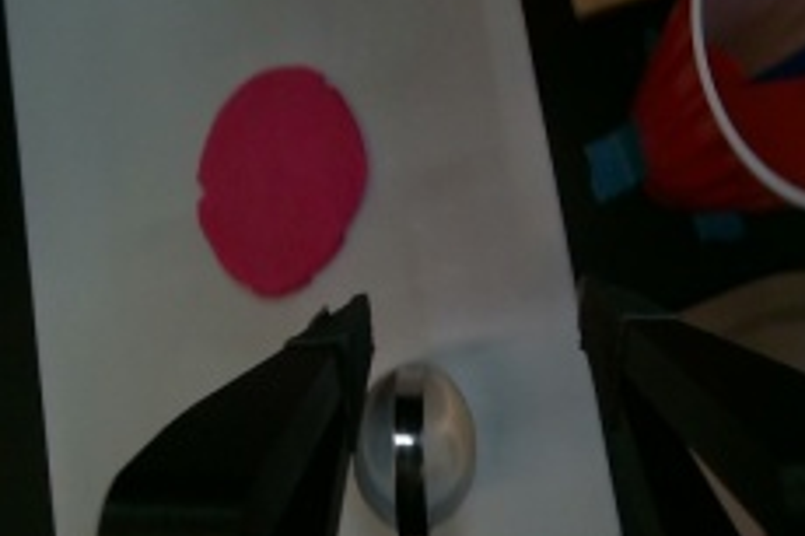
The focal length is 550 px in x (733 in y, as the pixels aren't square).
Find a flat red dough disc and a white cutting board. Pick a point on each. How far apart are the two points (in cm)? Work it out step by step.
Flat red dough disc: at (281, 173), depth ≈ 26.9 cm
White cutting board: at (386, 19), depth ≈ 27.7 cm
Offset in the image plane ≈ 7.8 cm
Depth offset = 27.7 − 26.9 = 0.8 cm
Straight-line distance = √(offset in the image plane² + depth offset²) = √(7.8² + 0.8²) = 7.8 cm
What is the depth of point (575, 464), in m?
0.267
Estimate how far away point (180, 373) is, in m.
0.264
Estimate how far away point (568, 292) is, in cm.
27.2
